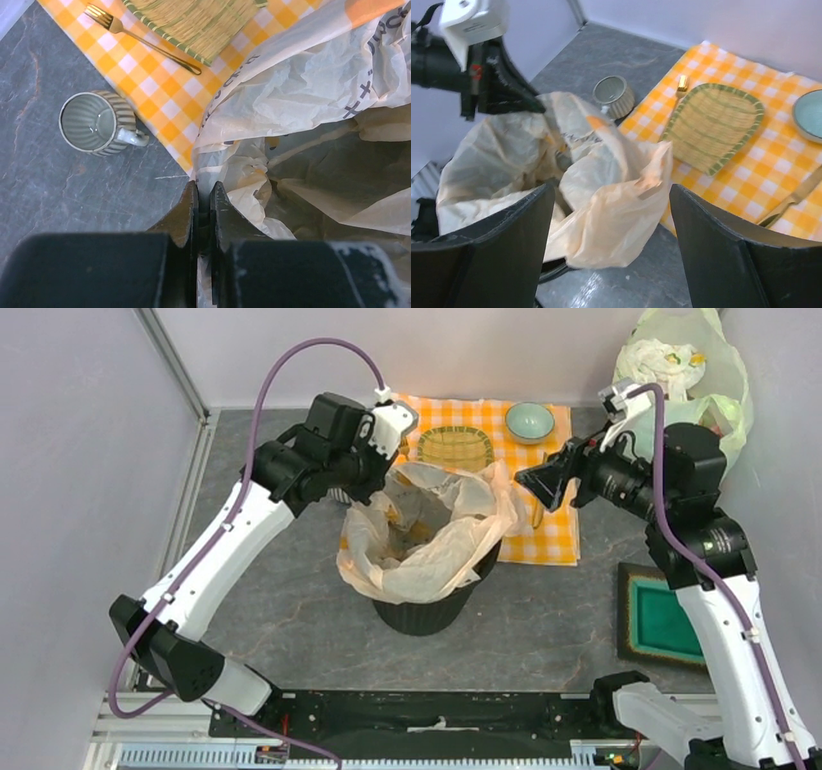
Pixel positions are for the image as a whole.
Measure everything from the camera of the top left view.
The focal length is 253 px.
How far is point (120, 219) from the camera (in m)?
0.436
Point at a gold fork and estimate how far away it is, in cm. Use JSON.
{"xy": [116, 25], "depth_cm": 41.1}
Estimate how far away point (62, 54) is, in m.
0.430
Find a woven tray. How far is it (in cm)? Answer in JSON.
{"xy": [192, 22], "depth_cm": 38.6}
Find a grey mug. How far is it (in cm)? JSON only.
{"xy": [96, 122], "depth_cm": 42.0}
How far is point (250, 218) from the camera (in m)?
0.157
